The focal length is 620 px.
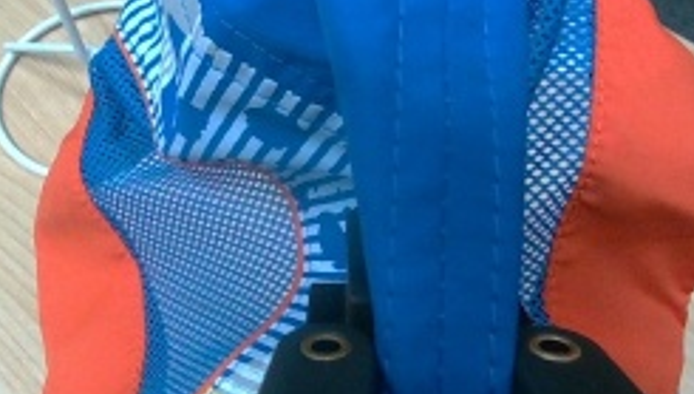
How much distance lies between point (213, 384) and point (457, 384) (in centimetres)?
7.1

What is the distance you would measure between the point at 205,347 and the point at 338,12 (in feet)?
0.262

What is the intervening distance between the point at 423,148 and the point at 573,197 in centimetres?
4.1

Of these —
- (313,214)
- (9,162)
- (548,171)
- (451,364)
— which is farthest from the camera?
(9,162)

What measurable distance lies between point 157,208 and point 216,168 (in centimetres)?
1.9

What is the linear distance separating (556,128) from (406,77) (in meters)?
0.038

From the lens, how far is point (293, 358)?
7.3cm

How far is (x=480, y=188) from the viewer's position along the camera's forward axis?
77mm

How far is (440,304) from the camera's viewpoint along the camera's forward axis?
2.94 inches

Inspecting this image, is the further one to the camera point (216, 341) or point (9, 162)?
point (9, 162)

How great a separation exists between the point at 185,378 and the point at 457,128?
0.087m

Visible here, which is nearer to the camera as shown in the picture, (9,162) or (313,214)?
(313,214)

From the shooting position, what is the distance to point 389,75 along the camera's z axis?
8.0 cm

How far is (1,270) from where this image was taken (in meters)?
0.300

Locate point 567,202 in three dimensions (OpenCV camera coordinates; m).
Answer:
(0.038, 0.001, 0.106)

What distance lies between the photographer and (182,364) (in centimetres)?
13.3

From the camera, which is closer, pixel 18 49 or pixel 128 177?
pixel 128 177

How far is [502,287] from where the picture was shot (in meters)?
0.075

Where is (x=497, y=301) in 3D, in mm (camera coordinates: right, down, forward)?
(18, 13, 74)

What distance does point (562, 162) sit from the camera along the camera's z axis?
10.5 cm

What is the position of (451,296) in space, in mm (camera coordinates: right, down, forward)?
(13, 12, 74)

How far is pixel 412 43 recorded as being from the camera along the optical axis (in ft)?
0.265

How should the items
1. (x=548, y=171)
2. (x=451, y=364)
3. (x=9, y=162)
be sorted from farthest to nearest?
(x=9, y=162) → (x=548, y=171) → (x=451, y=364)
